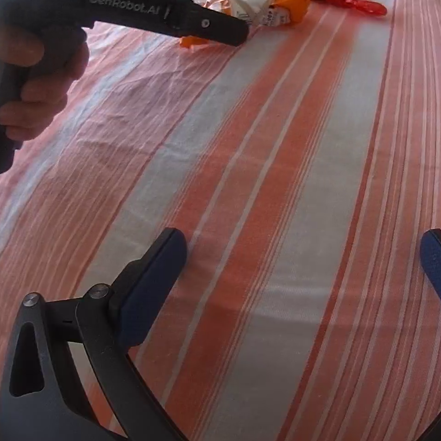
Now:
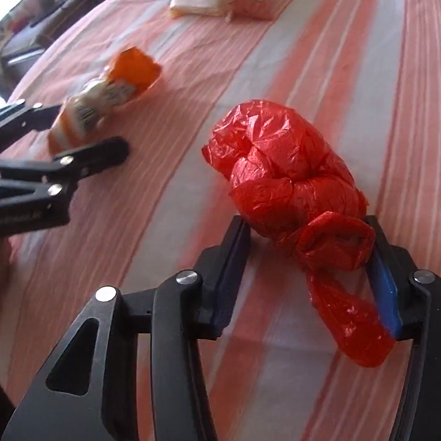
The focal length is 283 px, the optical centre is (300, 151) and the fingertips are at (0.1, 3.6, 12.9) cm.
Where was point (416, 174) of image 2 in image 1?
[402, 150]
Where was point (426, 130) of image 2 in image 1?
[410, 112]
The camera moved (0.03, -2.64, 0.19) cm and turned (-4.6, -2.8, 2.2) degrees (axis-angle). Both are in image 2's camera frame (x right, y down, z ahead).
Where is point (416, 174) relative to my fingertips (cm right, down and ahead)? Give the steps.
Same point in image 1: (402, 150)
Lens distortion: small
Without the rotation = (402, 150) rotated by (4.6, 2.8, -2.2) degrees = (418, 123)
Parallax in y = 123 - 174 = -51 px
Pixels from centre = 123 - 151 = -28 px
Depth = (focal length × move down - pixels from centre × move ahead) / parallax = (283 × (-2.64) - (-28) × 0.19) / (-51) = (-747.12 - (-5.32)) / (-51) = -741.8 / (-51) = 14.5 cm
Right of the camera ≈ 6.3 cm
Down from the camera ≈ 1.3 cm
From the fingertips = (right, down, depth) - fingertips = (6.3, 1.3, 14.5) - (0.1, 3.6, 12.9) = (6.2, -2.3, 1.6) cm
Would the fingertips close on that exact spot? no
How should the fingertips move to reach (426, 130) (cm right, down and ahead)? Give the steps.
Same point in image 1: (410, 112)
Lens distortion: noticeable, but triangulation still works here
Without the rotation = (410, 112) rotated by (4.6, 2.8, -2.2) degrees = (426, 83)
Parallax in y = 83 - 130 = -47 px
Pixels from centre = 83 - 151 = -68 px
Depth = (focal length × move down - pixels from centre × move ahead) / parallax = (283 × (-2.64) - (-68) × 0.19) / (-47) = (-747.12 - (-12.92)) / (-47) = -734.2 / (-47) = 15.6 cm
Right of the camera ≈ 7.4 cm
Down from the camera ≈ -1.3 cm
From the fingertips = (right, down, depth) - fingertips = (7.4, -1.3, 15.6) - (0.1, 3.6, 12.9) = (7.3, -4.9, 2.7) cm
Would the fingertips close on that exact spot? no
